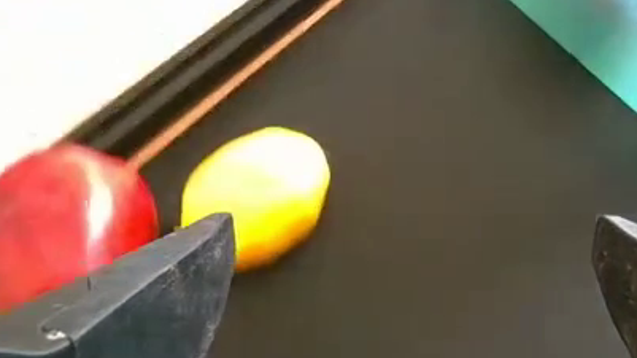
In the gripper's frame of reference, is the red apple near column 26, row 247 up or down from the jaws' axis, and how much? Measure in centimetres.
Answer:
down by 2.8 cm
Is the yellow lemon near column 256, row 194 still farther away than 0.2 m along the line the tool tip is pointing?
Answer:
no
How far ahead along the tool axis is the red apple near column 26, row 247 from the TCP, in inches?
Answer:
1.6 in
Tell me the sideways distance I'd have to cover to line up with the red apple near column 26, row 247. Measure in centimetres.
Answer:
left by 11.7 cm
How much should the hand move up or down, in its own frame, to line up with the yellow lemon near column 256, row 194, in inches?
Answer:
down by 1.2 in
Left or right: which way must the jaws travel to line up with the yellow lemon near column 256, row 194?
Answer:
left
